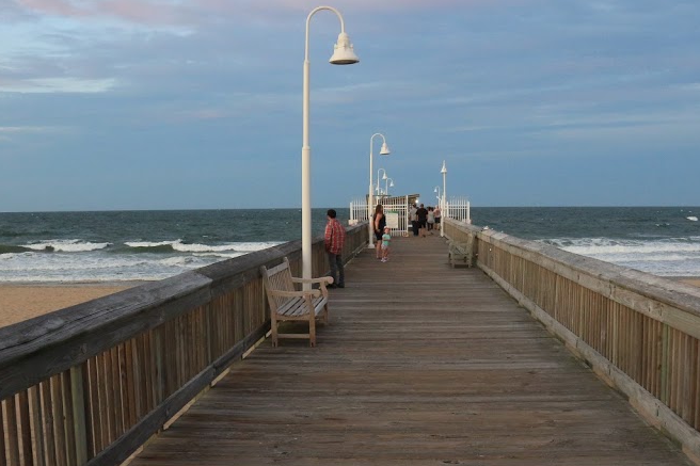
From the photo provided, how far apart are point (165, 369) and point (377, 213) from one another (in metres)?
17.7

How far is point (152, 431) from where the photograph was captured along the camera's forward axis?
4893mm

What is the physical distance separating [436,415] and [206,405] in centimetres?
166

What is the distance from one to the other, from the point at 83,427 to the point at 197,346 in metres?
2.09

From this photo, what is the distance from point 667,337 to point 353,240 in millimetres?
17077

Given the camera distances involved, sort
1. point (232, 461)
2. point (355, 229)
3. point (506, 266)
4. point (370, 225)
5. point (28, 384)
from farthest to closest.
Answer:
1. point (370, 225)
2. point (355, 229)
3. point (506, 266)
4. point (232, 461)
5. point (28, 384)

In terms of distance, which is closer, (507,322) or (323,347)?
(323,347)

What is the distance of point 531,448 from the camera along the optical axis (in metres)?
4.69

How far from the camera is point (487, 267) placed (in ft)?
54.0

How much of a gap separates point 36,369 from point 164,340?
1.83 metres

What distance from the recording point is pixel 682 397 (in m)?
4.57

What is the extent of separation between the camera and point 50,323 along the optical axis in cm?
365

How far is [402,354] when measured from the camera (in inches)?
306

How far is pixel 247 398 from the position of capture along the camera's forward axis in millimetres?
6082

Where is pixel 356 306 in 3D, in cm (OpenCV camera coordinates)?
(10, 105, 1153)

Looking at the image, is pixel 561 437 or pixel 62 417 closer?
pixel 62 417

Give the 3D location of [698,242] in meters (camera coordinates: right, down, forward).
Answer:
(24.93, 0.67, 56.62)

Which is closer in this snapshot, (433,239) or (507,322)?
(507,322)

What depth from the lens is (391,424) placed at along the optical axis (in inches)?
207

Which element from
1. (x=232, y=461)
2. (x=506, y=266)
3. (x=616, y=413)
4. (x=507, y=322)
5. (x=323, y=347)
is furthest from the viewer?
(x=506, y=266)

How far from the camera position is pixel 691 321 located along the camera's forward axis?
14.0 feet

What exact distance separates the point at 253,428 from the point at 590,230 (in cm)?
7734

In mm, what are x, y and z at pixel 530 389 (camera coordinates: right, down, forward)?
(1412, 1224, 6202)
